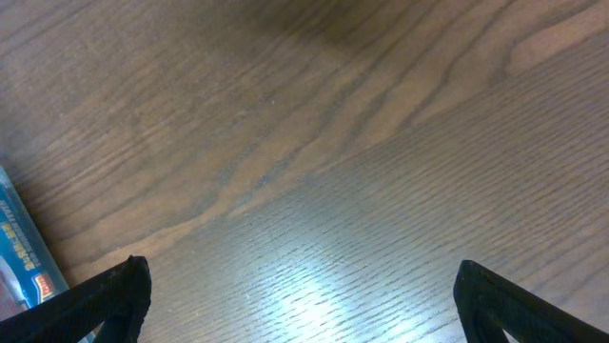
<question>Report the point-to-point distance between the surface at x=377, y=256 and the surface at x=572, y=56. Round it.</question>
<answer>18 centimeters.</answer>
<question>Please tell me the depth of the surface at x=436, y=269 as seen from the camera. Round it.</question>
<answer>22 centimeters.</answer>
<question>Along the viewing direction, how far away is the surface at x=514, y=39? Round it.</question>
<answer>20 centimeters.</answer>
<question>the surface at x=383, y=145 or the surface at x=30, y=163 nearer to camera</question>
<answer>The surface at x=383, y=145.</answer>
